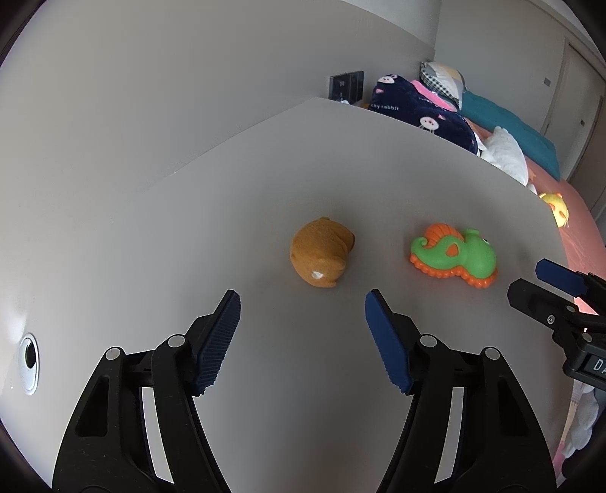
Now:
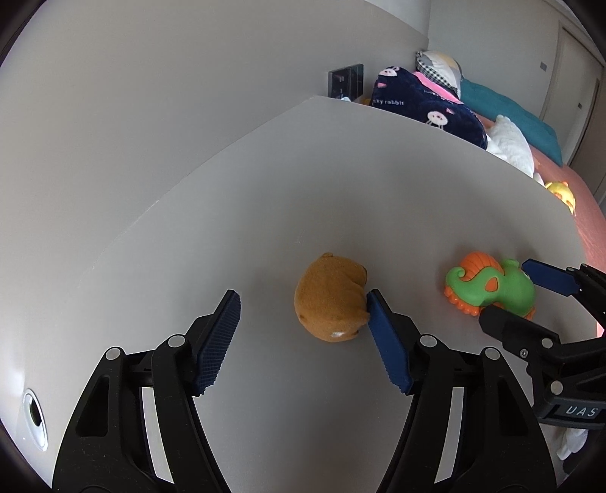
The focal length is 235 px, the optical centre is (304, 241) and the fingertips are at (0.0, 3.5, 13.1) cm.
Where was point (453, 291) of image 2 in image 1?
[418, 258]
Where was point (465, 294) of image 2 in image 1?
[428, 259]
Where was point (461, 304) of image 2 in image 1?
[426, 268]
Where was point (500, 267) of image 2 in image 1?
[460, 235]
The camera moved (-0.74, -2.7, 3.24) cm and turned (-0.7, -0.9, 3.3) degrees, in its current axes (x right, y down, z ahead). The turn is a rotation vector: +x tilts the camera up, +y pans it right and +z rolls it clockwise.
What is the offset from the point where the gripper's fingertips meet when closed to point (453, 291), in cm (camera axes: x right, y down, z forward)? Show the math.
Same point in image 1: (418, 258)
Lens distortion: too large to triangulate
Depth ≈ 11.7 cm
Right of the camera ≈ 8.9 cm
Down from the camera ≈ 3.0 cm
Offset = (right, down, depth) - fingertips = (8.9, 3.0, 11.7) - (0.0, 3.5, 13.1) = (8.9, -0.5, -1.4) cm
Would the fingertips close on that exact spot? no
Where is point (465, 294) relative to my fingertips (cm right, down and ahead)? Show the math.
Same point in image 1: (428, 259)
Lens distortion: too large to triangulate
Depth ≈ 11.1 cm
Right of the camera ≈ 9.4 cm
Down from the camera ≈ 3.1 cm
Offset = (right, down, depth) - fingertips = (9.4, 3.1, 11.1) - (0.0, 3.5, 13.1) = (9.4, -0.4, -2.0) cm
Would the fingertips close on that exact spot? no
